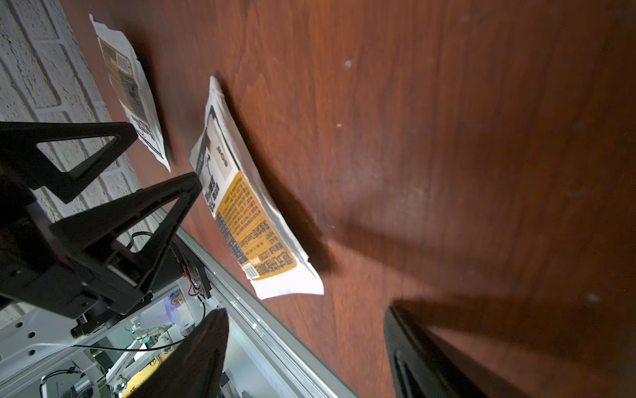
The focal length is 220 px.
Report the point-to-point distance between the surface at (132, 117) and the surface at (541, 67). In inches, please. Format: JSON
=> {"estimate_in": 12.2}
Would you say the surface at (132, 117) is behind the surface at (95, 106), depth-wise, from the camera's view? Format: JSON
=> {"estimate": false}
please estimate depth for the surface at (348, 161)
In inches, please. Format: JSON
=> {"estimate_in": 3.2}
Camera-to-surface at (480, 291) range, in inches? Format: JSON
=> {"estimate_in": 2.6}
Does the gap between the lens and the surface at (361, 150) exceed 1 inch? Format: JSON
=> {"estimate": true}
